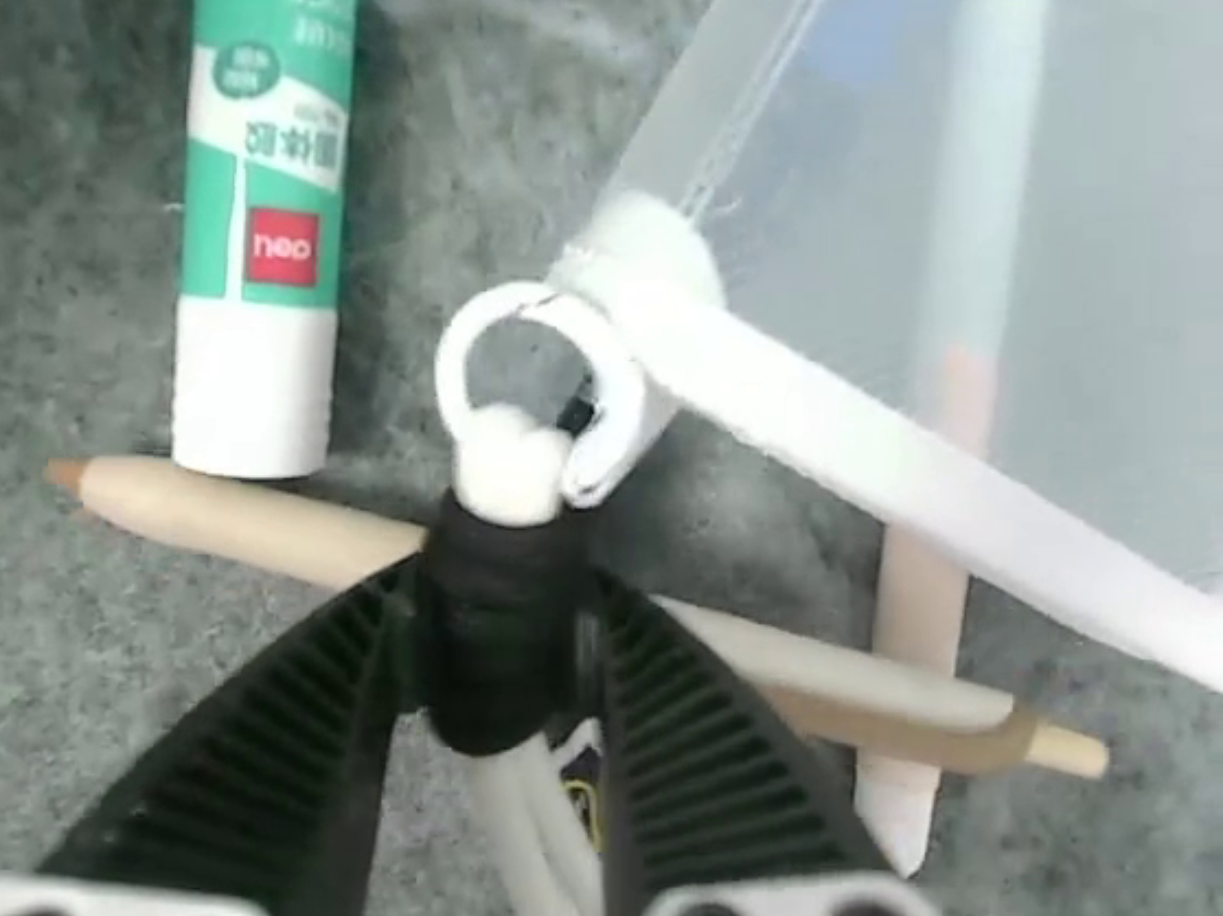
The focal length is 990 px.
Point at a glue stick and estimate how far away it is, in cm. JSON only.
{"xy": [270, 193], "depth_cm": 11.9}
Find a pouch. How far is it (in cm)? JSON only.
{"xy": [961, 193], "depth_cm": 14.5}
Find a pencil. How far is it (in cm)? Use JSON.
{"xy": [239, 518], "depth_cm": 13.5}
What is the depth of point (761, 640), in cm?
13.9
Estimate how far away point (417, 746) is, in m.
0.151
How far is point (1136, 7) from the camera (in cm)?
14.4
